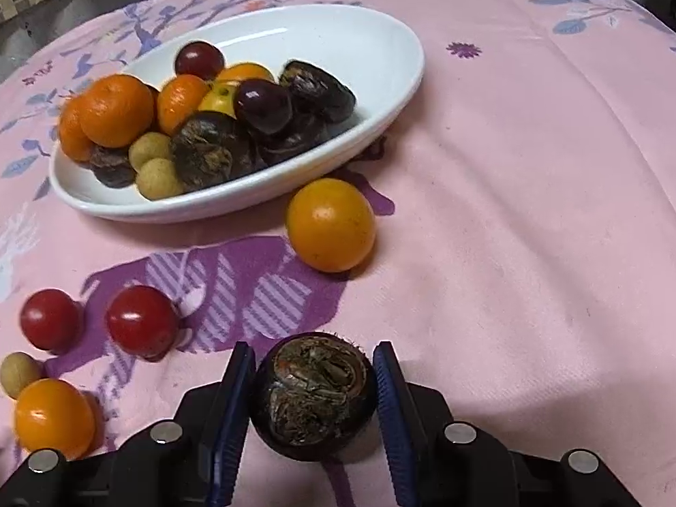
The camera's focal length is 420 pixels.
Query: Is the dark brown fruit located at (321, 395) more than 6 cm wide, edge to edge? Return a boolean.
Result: False
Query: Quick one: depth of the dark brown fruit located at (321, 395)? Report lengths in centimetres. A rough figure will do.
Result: 10
